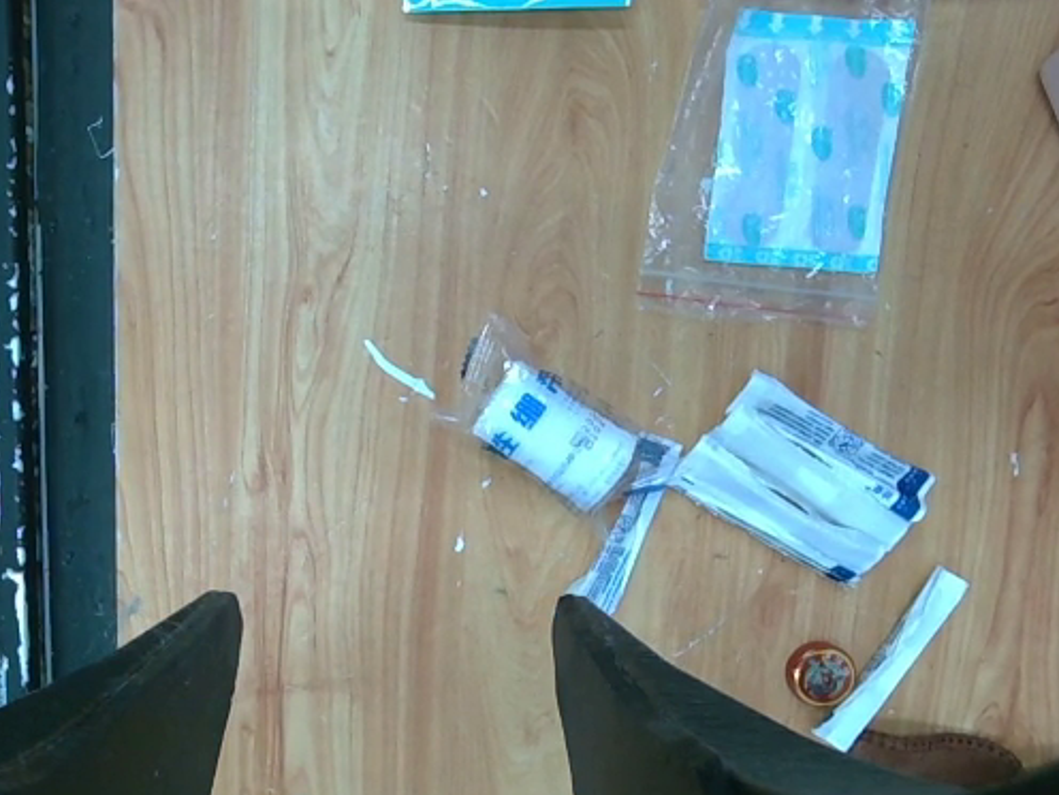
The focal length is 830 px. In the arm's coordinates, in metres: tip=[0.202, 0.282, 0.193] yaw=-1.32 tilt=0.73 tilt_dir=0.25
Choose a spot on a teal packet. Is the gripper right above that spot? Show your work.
Teal packet: pixel (769, 210)
Going straight down, the gripper lands at: (409, 492)
Error right in the image ≈ 0.134 m
Error up in the image ≈ 0.107 m
Image right, in the arm's axes = (cos(yaw), sin(yaw)) = (cos(-1.32), sin(-1.32)) = (0.248, -0.969)
Image up, in the arm's axes = (-sin(yaw), cos(yaw)) = (0.969, 0.248)
Move = error right × image right + error up × image up = 0.134 × (0.248, -0.969) + 0.107 × (0.969, 0.248) = (0.137, -0.103) m
Target = tip + move = (0.202, 0.282) + (0.137, -0.103) = (0.339, 0.179) m
Length of the move = √(0.137² + (-0.103)²) = 0.171 m
Lined up (within 0.02 m)? 0.171 ≥ 0.02, so no
